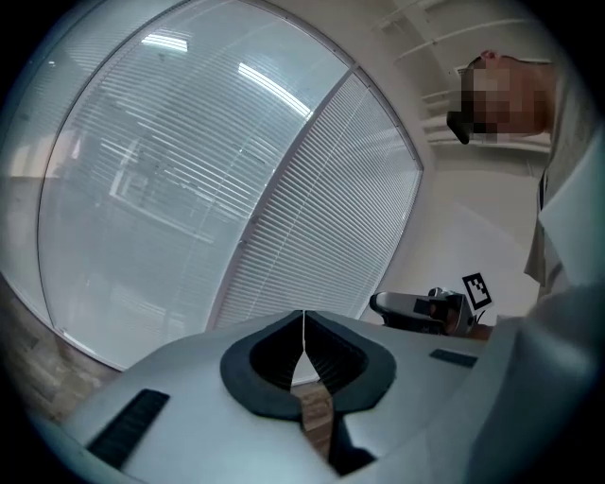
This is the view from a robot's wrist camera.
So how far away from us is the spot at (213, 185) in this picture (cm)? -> approximately 44.9 centimeters
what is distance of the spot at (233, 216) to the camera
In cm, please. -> approximately 51.0 centimeters
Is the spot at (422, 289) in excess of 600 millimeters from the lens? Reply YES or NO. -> YES
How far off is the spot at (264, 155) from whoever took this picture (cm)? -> approximately 50.1 centimeters
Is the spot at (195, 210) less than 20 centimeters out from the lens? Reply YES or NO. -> NO
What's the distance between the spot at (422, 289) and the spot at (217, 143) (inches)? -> approximately 65.5 inches
